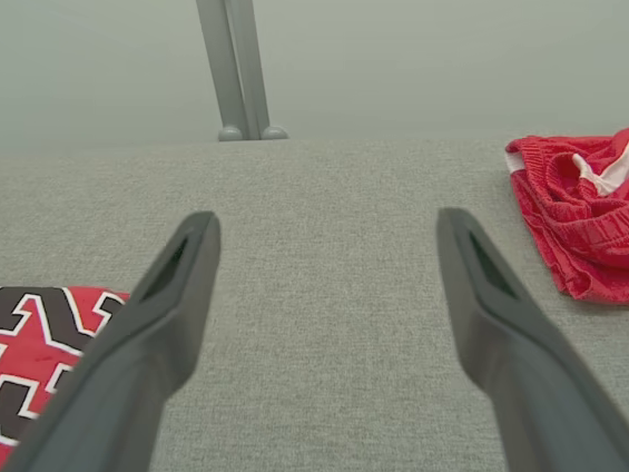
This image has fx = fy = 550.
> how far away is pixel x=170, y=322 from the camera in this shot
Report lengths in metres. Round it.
0.08
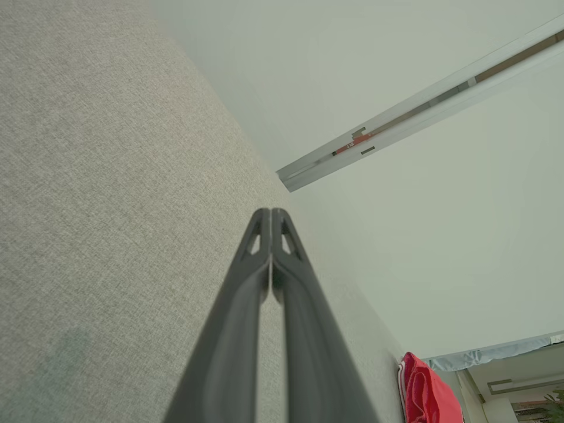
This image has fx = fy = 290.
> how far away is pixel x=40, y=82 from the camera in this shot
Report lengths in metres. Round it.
0.18
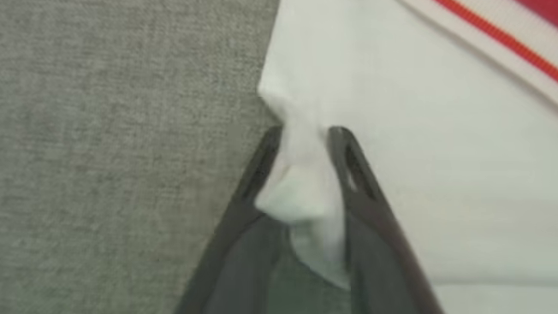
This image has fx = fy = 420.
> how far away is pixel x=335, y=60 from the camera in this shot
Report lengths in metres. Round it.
0.10
